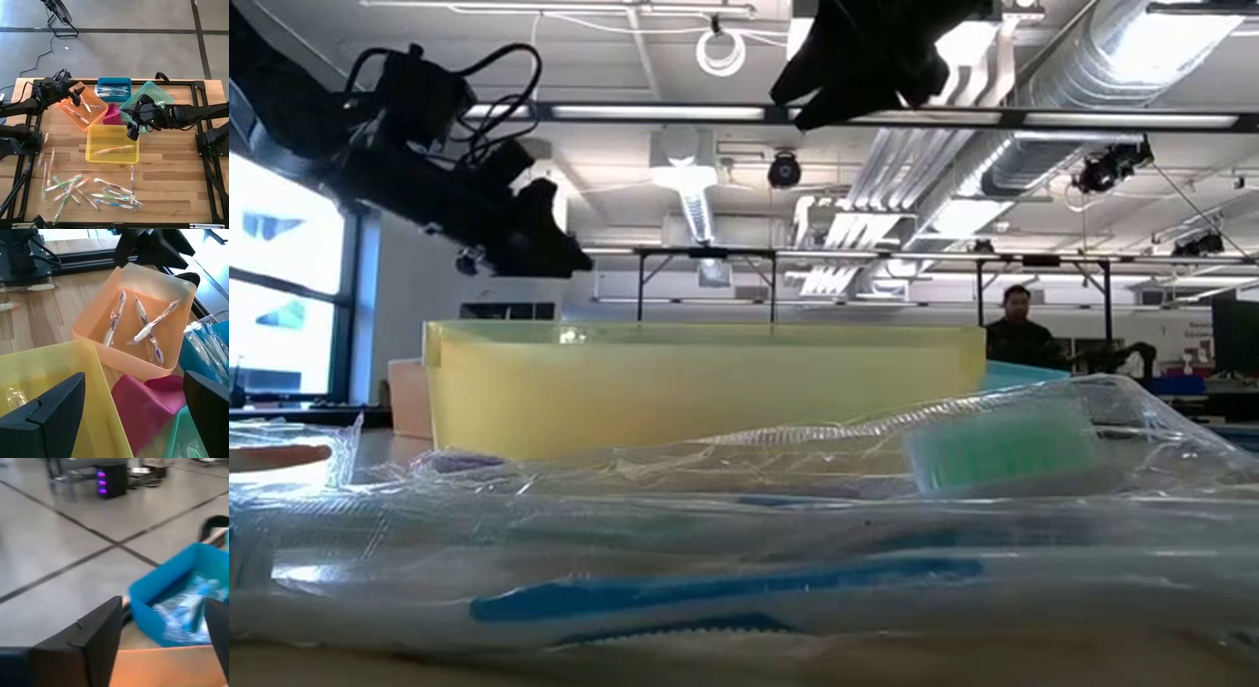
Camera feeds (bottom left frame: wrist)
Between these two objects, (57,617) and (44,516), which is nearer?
(57,617)

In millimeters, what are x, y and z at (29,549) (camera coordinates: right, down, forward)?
(-847, -235, 2241)

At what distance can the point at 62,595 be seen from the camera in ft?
5.32

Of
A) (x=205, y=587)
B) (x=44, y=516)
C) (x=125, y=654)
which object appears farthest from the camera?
(x=44, y=516)

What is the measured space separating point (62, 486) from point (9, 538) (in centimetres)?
187.0

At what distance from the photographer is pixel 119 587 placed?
5.399ft

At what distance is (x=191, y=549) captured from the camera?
0.35m

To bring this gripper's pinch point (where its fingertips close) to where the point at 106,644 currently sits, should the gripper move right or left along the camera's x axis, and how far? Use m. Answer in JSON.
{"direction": "left", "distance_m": 0.030}

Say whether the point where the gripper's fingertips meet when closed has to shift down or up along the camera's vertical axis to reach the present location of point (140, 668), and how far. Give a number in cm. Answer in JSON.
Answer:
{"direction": "down", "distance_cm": 8.2}

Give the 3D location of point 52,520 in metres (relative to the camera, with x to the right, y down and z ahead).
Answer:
(-0.786, -0.679, 2.817)

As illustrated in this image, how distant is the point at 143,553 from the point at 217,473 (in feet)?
12.92

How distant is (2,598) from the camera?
1.66 metres

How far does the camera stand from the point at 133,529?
2.52 m

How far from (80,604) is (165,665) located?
1.36 metres

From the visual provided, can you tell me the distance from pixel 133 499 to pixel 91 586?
7.293 feet

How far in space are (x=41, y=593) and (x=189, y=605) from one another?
156.6cm

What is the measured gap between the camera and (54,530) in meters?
2.55

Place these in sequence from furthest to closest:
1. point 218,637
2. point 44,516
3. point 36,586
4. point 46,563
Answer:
point 44,516 > point 46,563 > point 36,586 > point 218,637

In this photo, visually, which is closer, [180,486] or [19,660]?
[19,660]

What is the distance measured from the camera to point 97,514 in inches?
115.84

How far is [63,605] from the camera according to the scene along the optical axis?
154.0cm

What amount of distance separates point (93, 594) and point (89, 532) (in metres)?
1.10

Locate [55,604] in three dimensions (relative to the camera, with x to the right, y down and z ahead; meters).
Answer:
(-0.413, 0.230, 1.553)

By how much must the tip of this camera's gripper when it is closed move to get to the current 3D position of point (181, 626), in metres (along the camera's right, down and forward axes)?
(0.043, 0.037, 0.100)

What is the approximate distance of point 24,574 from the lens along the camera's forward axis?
1886mm

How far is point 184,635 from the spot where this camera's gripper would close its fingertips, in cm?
11.3

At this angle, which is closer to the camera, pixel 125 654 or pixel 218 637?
pixel 218 637
